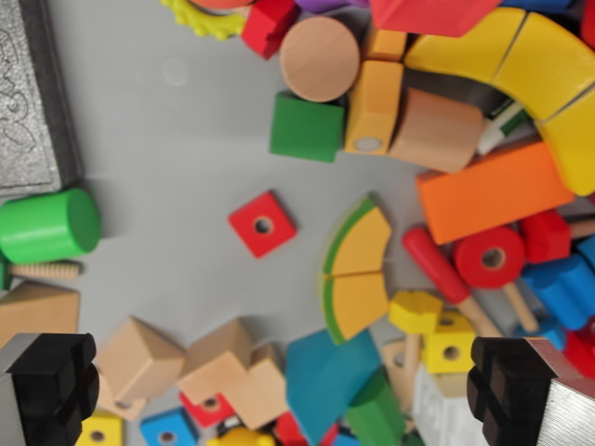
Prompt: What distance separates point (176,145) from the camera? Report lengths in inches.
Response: It's roughly 12.3 in from the lens.

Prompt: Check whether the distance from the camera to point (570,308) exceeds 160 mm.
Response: Yes

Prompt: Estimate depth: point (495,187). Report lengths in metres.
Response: Its depth is about 0.303 m.

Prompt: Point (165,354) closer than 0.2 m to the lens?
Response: No

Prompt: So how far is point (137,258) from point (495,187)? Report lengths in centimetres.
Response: approx 24.7 cm

